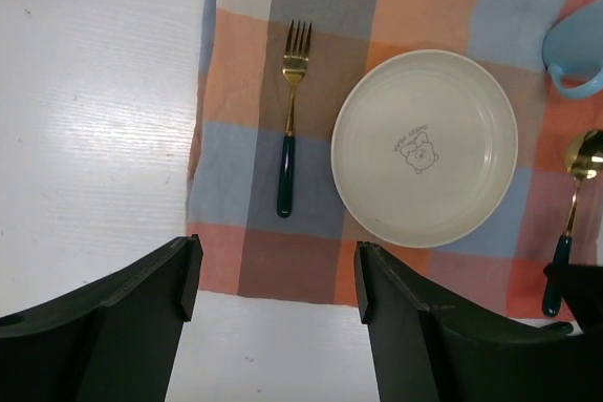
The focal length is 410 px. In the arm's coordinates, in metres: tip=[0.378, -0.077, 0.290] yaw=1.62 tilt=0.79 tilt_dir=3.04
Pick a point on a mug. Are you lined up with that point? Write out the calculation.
Mug: at (586, 44)
Where the gripper would land if it went straight down: (245, 191)
Gap right in the image ≈ 0.308 m
Gap up in the image ≈ 0.140 m
Image right, in the arm's axes = (cos(yaw), sin(yaw)) = (cos(1.62), sin(1.62)) = (-0.049, 0.999)
Image up, in the arm's axes = (-sin(yaw), cos(yaw)) = (-0.999, -0.049)
Move = gap right * image right + gap up * image up = 0.308 * (-0.049, 0.999) + 0.140 * (-0.999, -0.049) = (-0.155, 0.301) m
Target = tip + move = (0.378, -0.077) + (-0.155, 0.301) = (0.223, 0.224) m
Length of the move = sqrt((-0.155)^2 + 0.301^2) = 0.339 m
Lined up (within 0.02 m)? 0.339 >= 0.02, so no
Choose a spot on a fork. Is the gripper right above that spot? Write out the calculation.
Fork: at (297, 49)
Where the gripper would land if it went straight down: (245, 191)
Gap right in the image ≈ 0.048 m
Gap up in the image ≈ 0.136 m
Image right, in the arm's axes = (cos(yaw), sin(yaw)) = (cos(1.62), sin(1.62)) = (-0.049, 0.999)
Image up, in the arm's axes = (-sin(yaw), cos(yaw)) = (-0.999, -0.049)
Move = gap right * image right + gap up * image up = 0.048 * (-0.049, 0.999) + 0.136 * (-0.999, -0.049) = (-0.138, 0.041) m
Target = tip + move = (0.378, -0.077) + (-0.138, 0.041) = (0.240, -0.036) m
Length of the move = sqrt((-0.138)^2 + 0.041^2) = 0.144 m
Lined up (within 0.02 m)? 0.144 >= 0.02, so no
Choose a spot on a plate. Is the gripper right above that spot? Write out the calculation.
Plate: at (425, 139)
Where the gripper would land if it went straight down: (245, 191)
Gap right in the image ≈ 0.186 m
Gap up in the image ≈ 0.055 m
Image right, in the arm's axes = (cos(yaw), sin(yaw)) = (cos(1.62), sin(1.62)) = (-0.049, 0.999)
Image up, in the arm's axes = (-sin(yaw), cos(yaw)) = (-0.999, -0.049)
Move = gap right * image right + gap up * image up = 0.186 * (-0.049, 0.999) + 0.055 * (-0.999, -0.049) = (-0.064, 0.183) m
Target = tip + move = (0.378, -0.077) + (-0.064, 0.183) = (0.314, 0.106) m
Length of the move = sqrt((-0.064)^2 + 0.183^2) = 0.194 m
Lined up (within 0.02 m)? 0.194 >= 0.02, so no
